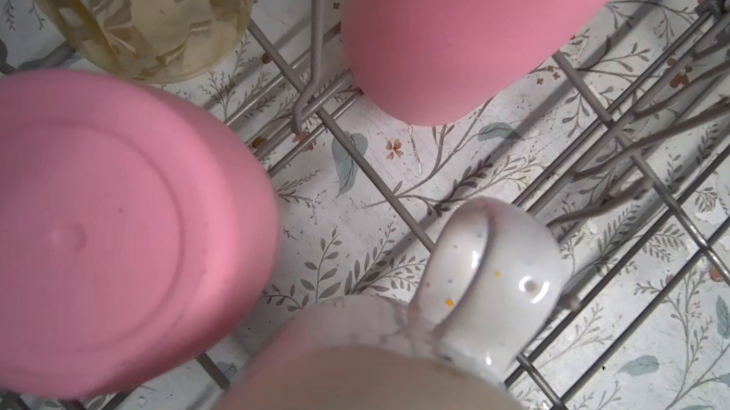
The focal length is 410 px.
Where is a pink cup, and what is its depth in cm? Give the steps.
Position in the image: (84, 225)
Edges: (38, 394), (122, 81)
Size in pixels = √((122 − 38)² + (394 − 81)²) = 324 px
Actual size ≈ 5.8 cm
Depth = focal length × actual size ÷ size in pixels = 410 × 5.8 ÷ 324 = 7.3 cm
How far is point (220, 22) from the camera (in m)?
0.156
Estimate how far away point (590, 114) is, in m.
0.244
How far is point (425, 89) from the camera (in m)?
0.153
